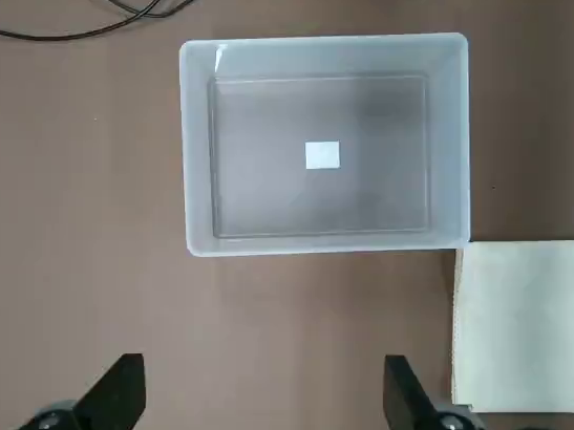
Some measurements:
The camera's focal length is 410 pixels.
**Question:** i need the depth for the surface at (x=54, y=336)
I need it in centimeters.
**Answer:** Somewhere near 56.5 centimeters.

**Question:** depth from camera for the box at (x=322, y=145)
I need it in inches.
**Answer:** I'd say 22.1 inches.

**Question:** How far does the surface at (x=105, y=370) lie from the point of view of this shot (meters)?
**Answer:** Its depth is about 0.566 meters.

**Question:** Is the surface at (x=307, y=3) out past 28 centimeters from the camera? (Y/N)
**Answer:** Y

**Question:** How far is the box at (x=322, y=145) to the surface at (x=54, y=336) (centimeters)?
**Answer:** Around 46.2 centimeters.

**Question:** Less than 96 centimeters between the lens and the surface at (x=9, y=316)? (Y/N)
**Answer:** Y

